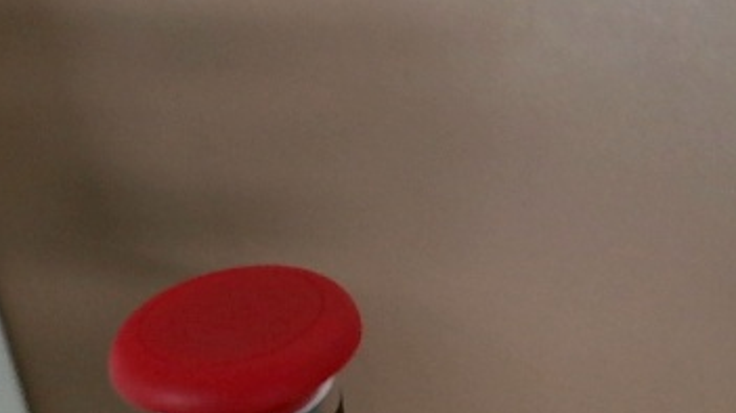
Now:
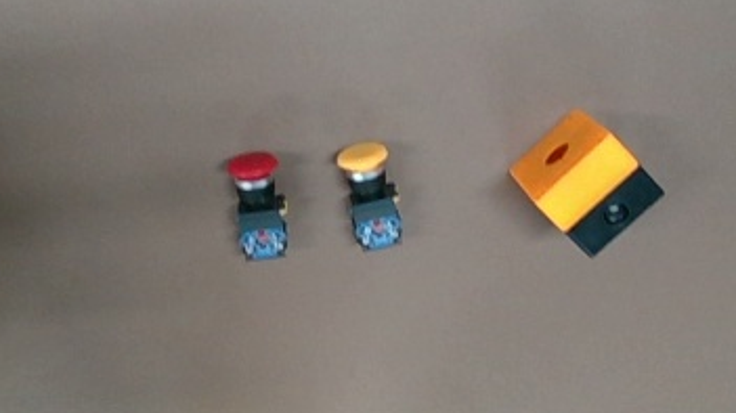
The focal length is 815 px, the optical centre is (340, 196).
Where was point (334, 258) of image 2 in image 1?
out of view
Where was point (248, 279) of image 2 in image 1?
out of view
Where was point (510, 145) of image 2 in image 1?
out of view
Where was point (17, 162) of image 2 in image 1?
out of view
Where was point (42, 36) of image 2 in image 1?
[365, 278]
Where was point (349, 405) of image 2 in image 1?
out of view
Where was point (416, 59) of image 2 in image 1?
out of view
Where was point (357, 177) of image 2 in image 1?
out of view
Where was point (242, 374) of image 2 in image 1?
out of view
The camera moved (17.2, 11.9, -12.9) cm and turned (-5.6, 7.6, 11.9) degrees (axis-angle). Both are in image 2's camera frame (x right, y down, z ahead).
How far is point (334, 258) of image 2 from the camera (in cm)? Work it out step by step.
Match in image 1: out of view, so can't triangulate
Estimated depth ≈ 65.9 cm
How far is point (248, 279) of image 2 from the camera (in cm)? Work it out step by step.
Match in image 1: out of view, so can't triangulate
Estimated depth ≈ 66.1 cm
